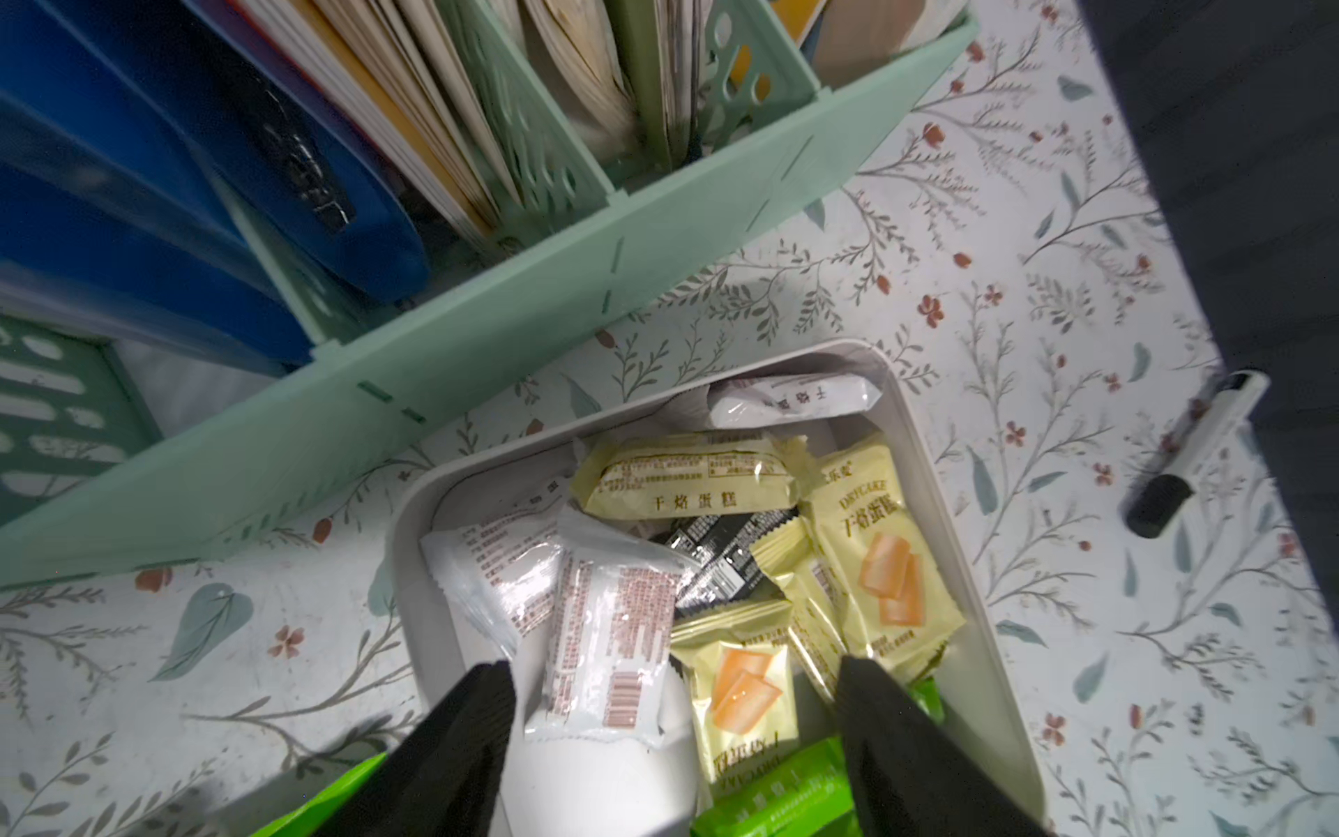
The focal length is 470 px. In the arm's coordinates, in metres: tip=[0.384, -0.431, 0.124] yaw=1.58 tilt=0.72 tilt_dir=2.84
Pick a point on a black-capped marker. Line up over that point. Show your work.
Black-capped marker: at (1195, 455)
Going straight down, the gripper lands at: (613, 615)
Gap right in the picture ~ 0.339 m
Gap up in the picture ~ 0.064 m
Picture right, in the arm's axes = (cos(yaw), sin(yaw)) = (cos(1.58), sin(1.58)) = (-0.009, 1.000)
Picture up, in the arm's axes = (-sin(yaw), cos(yaw)) = (-1.000, -0.009)
Move = gap right * picture right + gap up * picture up = 0.339 * (-0.009, 1.000) + 0.064 * (-1.000, -0.009) = (-0.067, 0.338) m
Goal = tip + move = (0.384, -0.431) + (-0.067, 0.338) = (0.317, -0.093) m
Length of the move = sqrt((-0.067)**2 + 0.338**2) = 0.345 m
Lined up already (within 0.02 m)? 0.345 >= 0.02, so no
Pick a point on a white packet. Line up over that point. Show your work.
White packet: at (608, 652)
Going straight down, the gripper lands at: (613, 615)
Gap right in the picture ~ 0.000 m
Gap up in the picture ~ -0.013 m
Picture right, in the arm's axes = (cos(yaw), sin(yaw)) = (cos(1.58), sin(1.58)) = (-0.009, 1.000)
Picture up, in the arm's axes = (-sin(yaw), cos(yaw)) = (-1.000, -0.009)
Move = gap right * picture right + gap up * picture up = 0.000 * (-0.009, 1.000) + (-0.013) * (-1.000, -0.009) = (0.013, 0.000) m
Goal = tip + move = (0.384, -0.431) + (0.013, 0.000) = (0.397, -0.431) m
Length of the move = sqrt(0.013**2 + 0.000**2) = 0.013 m
Lined up already (within 0.02 m)? 0.013 < 0.02, so yes
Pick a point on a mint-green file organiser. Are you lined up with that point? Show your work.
Mint-green file organiser: at (507, 310)
Going straight down, the gripper lands at: (613, 615)
Gap right in the picture ~ -0.038 m
Gap up in the picture ~ 0.085 m
Picture right, in the arm's axes = (cos(yaw), sin(yaw)) = (cos(1.58), sin(1.58)) = (-0.009, 1.000)
Picture up, in the arm's axes = (-sin(yaw), cos(yaw)) = (-1.000, -0.009)
Move = gap right * picture right + gap up * picture up = -0.038 * (-0.009, 1.000) + 0.085 * (-1.000, -0.009) = (-0.085, -0.039) m
Goal = tip + move = (0.384, -0.431) + (-0.085, -0.039) = (0.299, -0.470) m
Length of the move = sqrt((-0.085)**2 + (-0.039)**2) = 0.094 m
Lined up (within 0.02 m)? 0.094 >= 0.02, so no
